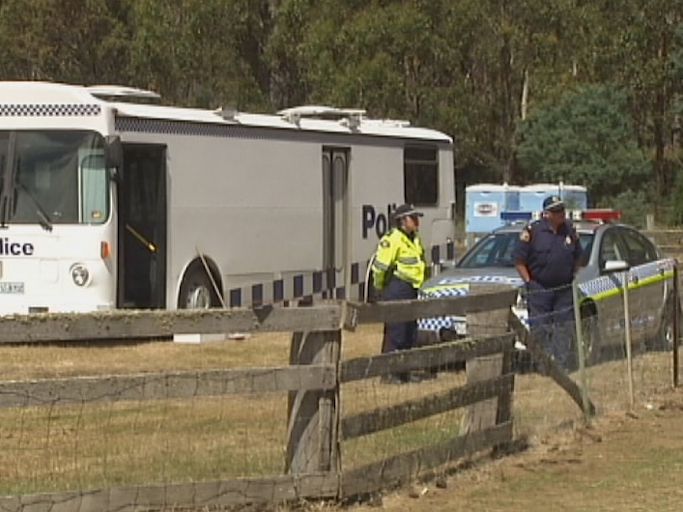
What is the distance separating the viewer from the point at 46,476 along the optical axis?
7991mm

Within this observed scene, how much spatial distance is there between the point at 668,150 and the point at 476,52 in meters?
10.0

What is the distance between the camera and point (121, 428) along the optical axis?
8401 millimetres

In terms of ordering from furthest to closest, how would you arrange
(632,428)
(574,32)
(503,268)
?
(574,32)
(503,268)
(632,428)

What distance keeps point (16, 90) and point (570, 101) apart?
118 feet

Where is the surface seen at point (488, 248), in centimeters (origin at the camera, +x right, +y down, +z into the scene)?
(160, -8, 1637)

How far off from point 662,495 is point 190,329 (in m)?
3.19

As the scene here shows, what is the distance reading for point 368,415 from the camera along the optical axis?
28.1 ft

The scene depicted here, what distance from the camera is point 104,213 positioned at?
56.8 ft

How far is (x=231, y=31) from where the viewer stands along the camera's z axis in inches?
2064

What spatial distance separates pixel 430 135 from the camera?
25.9m

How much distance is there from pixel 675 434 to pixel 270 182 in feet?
32.9

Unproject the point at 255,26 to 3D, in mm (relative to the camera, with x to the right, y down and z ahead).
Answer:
(-3067, -8184, 53760)

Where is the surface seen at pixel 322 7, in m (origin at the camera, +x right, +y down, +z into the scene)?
(-0.67, -8.58, 51.97)

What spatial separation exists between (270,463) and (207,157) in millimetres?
10927

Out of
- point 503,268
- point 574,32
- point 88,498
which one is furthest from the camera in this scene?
point 574,32

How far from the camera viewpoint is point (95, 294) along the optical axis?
679 inches

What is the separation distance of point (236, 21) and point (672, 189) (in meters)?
16.8

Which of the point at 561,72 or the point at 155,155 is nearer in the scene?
the point at 155,155

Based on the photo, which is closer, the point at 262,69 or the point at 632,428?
the point at 632,428

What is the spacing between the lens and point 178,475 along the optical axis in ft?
26.6

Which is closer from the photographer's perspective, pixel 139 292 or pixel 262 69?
pixel 139 292

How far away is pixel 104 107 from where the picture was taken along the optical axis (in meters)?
17.3
